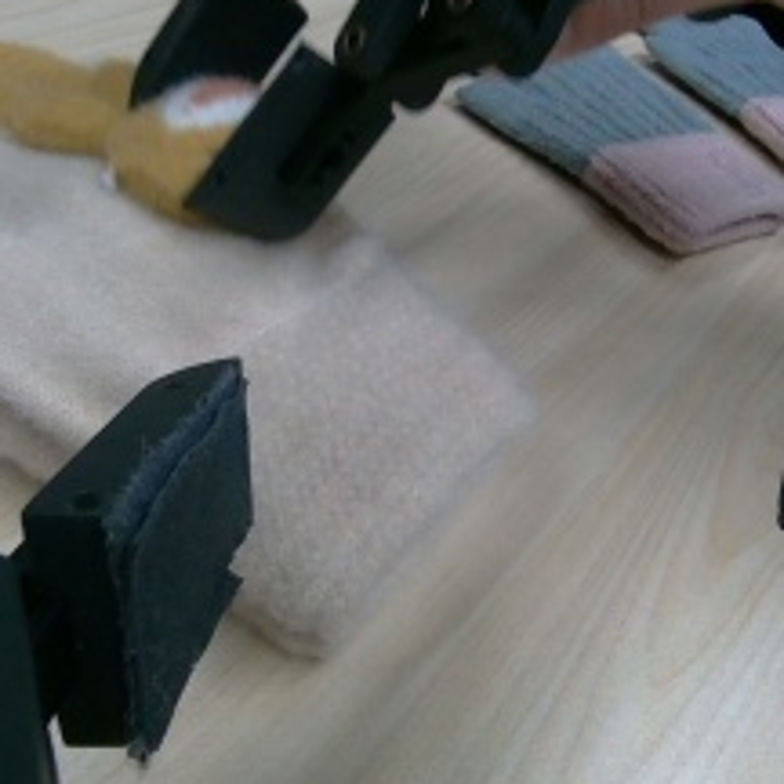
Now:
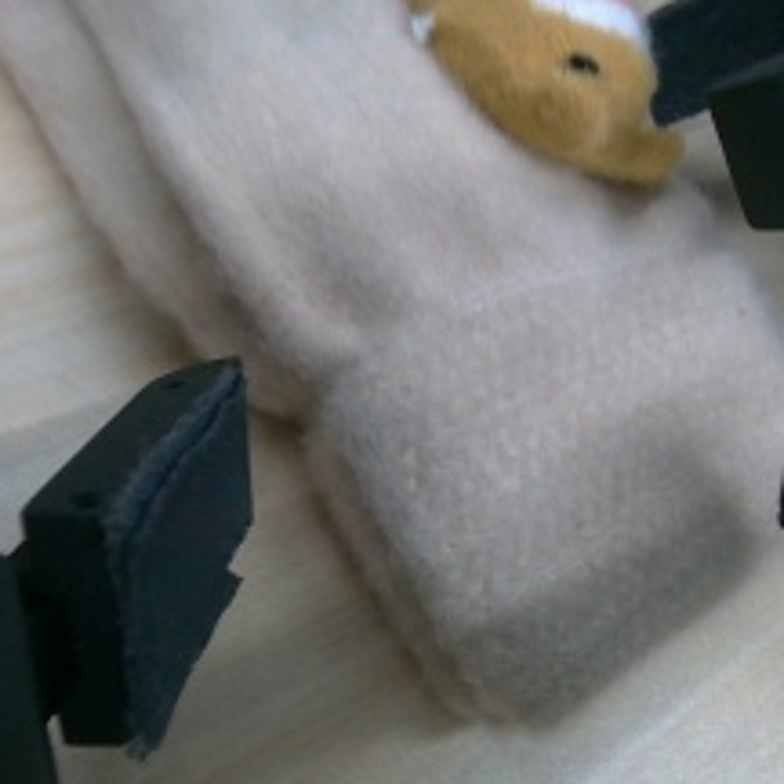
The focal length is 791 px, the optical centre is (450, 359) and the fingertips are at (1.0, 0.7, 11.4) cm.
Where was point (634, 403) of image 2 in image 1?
[336, 396]
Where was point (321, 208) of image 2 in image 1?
[74, 348]
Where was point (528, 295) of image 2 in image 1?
[240, 352]
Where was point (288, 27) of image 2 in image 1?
[13, 226]
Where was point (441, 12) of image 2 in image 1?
[115, 162]
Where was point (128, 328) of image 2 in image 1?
out of view
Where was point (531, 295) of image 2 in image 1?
[243, 351]
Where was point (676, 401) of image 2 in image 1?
[369, 384]
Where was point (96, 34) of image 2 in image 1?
out of view
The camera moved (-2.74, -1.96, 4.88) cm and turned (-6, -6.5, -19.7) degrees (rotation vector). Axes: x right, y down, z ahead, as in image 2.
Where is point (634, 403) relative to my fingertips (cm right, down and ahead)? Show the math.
Match in image 1: (336, 396)
Lens distortion: small
Corrected for the turn = (336, 396) rotated by (6, 6.5, 19.7) degrees = (433, 290)
Shift in x = 433 - 634 = -201 px
Pixels from centre = 433 - 450 = -17 px
Depth = (focal length · move right - pixels from centre · move ahead) / shift = (791 · (-2.74) - (-17) · 4.88) / (-201) = (-2167.34 - (-82.96)) / (-201) = -2084.38 / (-201) = 10.4 cm
Right of the camera = (x - centre x) · depth / focal length = (634 - 450) · 10.4 / 791 = 2.4 cm
Down from the camera = (y - centre y) · depth / focal length = (403 - 359) · 10.4 / 791 = 0.6 cm
Offset = (right, down, depth) - fingertips = (2.4, 0.6, 10.4) - (1.0, 0.7, 11.4) = (1.4, -0.1, -1.0) cm
If I closed now, would that point be between the fingertips? yes
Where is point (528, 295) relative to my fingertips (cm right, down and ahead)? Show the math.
Match in image 1: (240, 352)
Lens distortion: small
Corrected for the turn = (240, 352) rotated by (6, 6.5, 19.7) degrees = (359, 217)
Shift in x = 359 - 528 = -169 px
Pixels from centre = 359 - 450 = -91 px
Depth = (focal length · move right - pixels from centre · move ahead) / shift = (791 · (-2.74) - (-91) · 4.88) / (-169) = (-2167.34 - (-444.08)) / (-169) = -1723.26 / (-169) = 10.2 cm
Right of the camera = (x - centre x) · depth / focal length = (528 - 450) · 10.2 / 791 = 1.0 cm
Down from the camera = (y - centre y) · depth / focal length = (295 - 359) · 10.2 / 791 = -0.8 cm
Offset = (right, down, depth) - fingertips = (1.0, -0.8, 10.2) - (1.0, 0.7, 11.4) = (0.0, -1.5, -1.2) cm
If I closed now, would that point be between the fingertips? no
